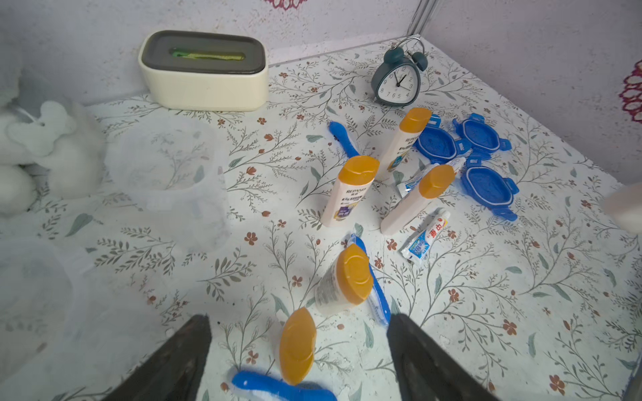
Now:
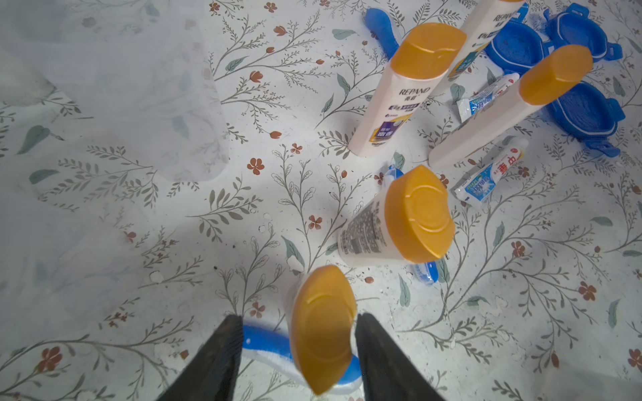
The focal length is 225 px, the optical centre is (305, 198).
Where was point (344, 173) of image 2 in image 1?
[318, 241]
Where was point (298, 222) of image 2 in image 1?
[284, 282]
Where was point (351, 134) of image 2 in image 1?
[322, 211]
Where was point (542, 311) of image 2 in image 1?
[477, 346]
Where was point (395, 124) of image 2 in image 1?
[349, 208]
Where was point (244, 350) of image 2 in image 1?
[240, 390]
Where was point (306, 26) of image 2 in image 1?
[287, 134]
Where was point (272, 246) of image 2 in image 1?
[263, 302]
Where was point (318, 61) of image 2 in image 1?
[296, 158]
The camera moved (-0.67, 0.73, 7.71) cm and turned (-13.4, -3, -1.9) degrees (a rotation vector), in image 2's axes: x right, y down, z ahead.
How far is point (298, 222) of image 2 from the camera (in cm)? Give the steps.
Match in image 1: (284, 282)
Lens distortion: small
Corrected for the turn = (284, 282) rotated by (13.4, 3, 1.9) degrees = (295, 225)
Parallax in x = 295 - 298 = -3 px, too small to triangulate
Estimated depth ≈ 20.9 cm
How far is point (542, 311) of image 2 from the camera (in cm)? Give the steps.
Match in image 1: (477, 346)
Lens distortion: small, but non-square pixels can throw off triangulation
Estimated depth ≈ 20.4 cm
